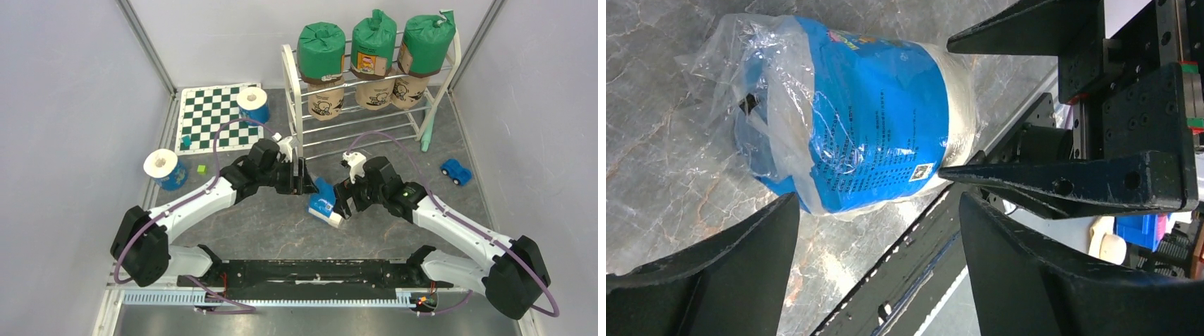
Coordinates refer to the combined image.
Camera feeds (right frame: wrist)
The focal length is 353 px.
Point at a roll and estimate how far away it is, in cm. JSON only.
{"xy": [858, 117], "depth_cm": 17.3}
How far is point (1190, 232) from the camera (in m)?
2.608
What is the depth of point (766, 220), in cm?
10.6
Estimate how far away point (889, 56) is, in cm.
19.5
